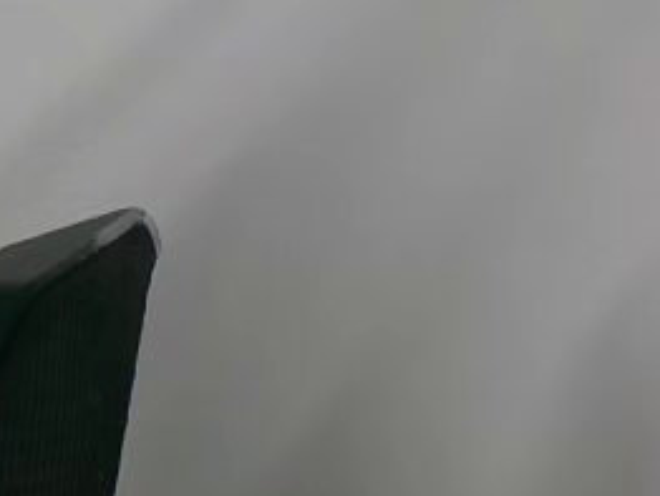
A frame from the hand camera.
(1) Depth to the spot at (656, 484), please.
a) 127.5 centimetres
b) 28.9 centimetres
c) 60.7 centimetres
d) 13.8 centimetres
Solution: d
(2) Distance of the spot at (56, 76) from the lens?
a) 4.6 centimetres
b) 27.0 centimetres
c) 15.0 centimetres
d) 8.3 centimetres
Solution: c
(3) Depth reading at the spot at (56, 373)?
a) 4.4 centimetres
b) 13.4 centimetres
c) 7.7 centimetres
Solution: c
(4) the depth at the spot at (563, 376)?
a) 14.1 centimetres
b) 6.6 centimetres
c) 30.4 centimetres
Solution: a
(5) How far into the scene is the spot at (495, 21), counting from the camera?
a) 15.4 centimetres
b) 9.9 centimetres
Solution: a
